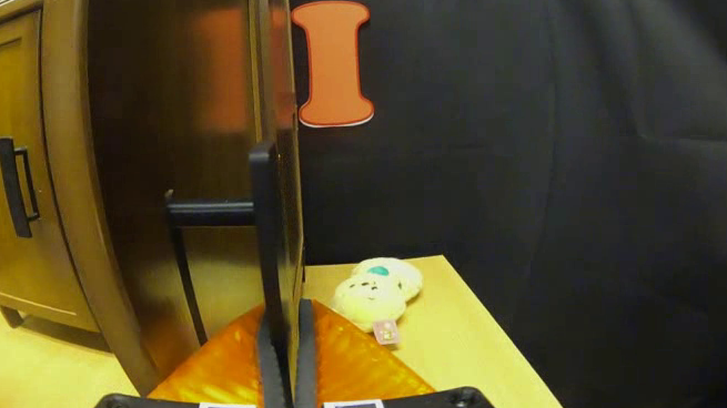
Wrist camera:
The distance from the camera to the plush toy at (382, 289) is 62.3cm.
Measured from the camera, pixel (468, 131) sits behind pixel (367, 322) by 26.0cm.
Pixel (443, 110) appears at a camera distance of 82.4cm.
